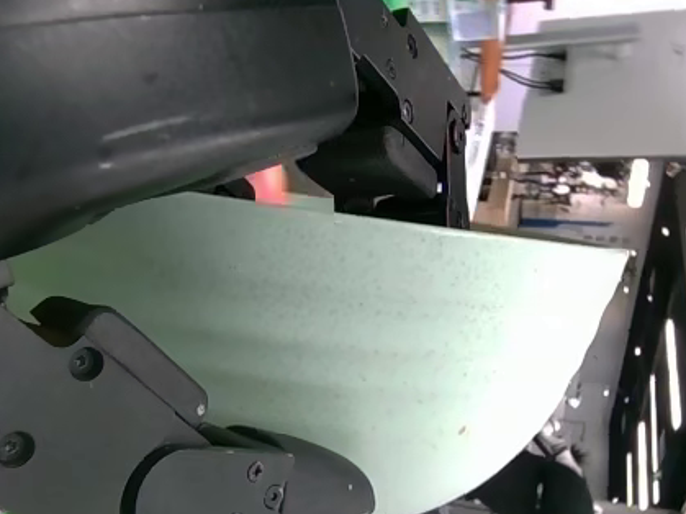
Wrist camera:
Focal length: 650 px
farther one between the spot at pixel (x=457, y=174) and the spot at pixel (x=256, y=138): spot at pixel (x=457, y=174)
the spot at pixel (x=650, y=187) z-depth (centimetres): 559.2
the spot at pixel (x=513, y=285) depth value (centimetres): 12.9
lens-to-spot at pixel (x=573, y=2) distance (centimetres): 184.2
